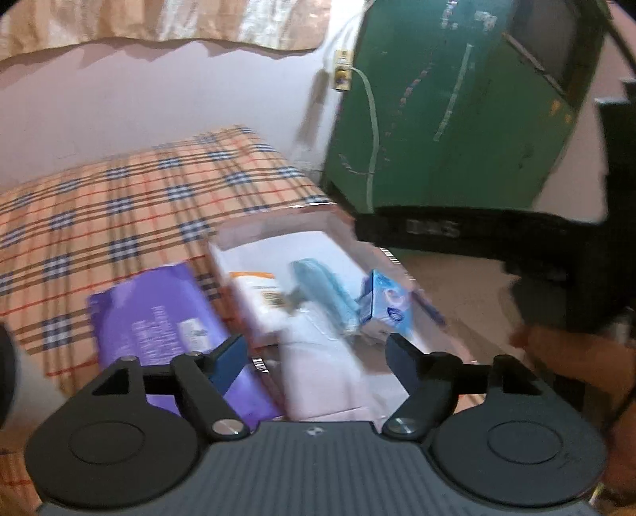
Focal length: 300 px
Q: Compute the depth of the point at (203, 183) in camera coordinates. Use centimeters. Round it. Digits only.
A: 44
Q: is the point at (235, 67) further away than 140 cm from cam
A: no
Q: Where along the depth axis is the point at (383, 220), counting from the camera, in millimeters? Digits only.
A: 139
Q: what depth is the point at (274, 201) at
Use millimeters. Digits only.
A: 442
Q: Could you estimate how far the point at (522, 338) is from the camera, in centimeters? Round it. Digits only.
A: 12
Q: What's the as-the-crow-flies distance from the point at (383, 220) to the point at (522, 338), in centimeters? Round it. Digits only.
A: 9
